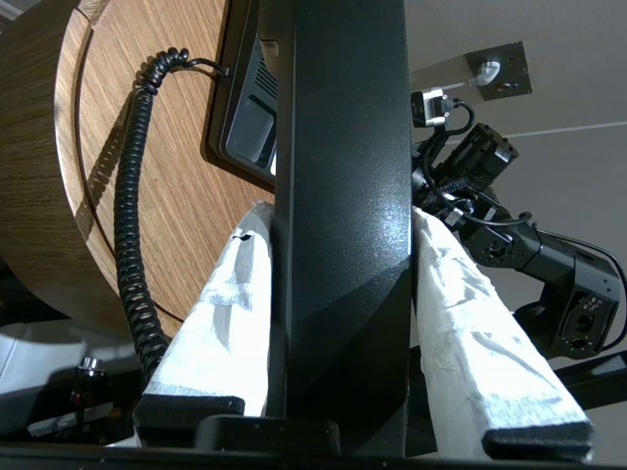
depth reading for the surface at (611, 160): 0.904 m
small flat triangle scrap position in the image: No small flat triangle scrap visible
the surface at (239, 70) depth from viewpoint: 0.389 m
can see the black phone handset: Yes
